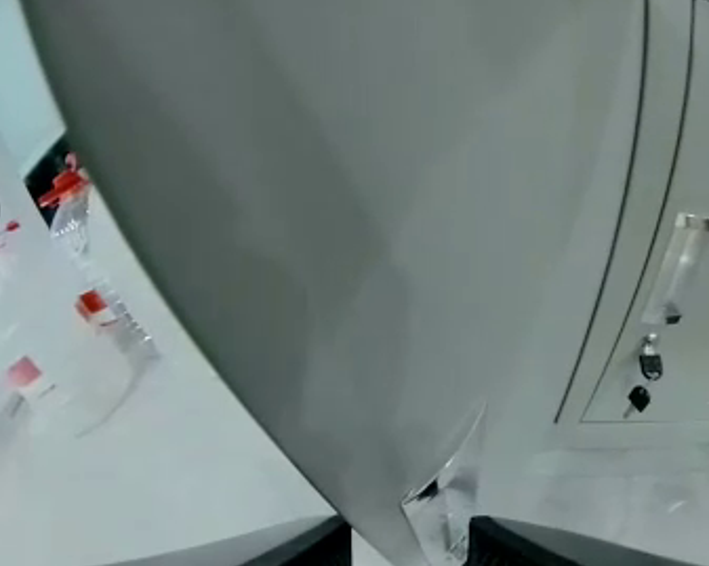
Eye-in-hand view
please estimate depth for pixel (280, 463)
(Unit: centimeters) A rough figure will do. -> 45 cm from the camera.
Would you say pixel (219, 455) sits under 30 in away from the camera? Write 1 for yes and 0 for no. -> 1
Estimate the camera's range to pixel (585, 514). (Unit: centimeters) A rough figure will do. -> 23 cm from the camera.
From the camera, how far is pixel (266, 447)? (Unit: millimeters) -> Looks like 485 mm.
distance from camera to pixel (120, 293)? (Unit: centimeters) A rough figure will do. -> Estimated at 56 cm.
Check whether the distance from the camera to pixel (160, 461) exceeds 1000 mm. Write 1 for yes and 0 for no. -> 0
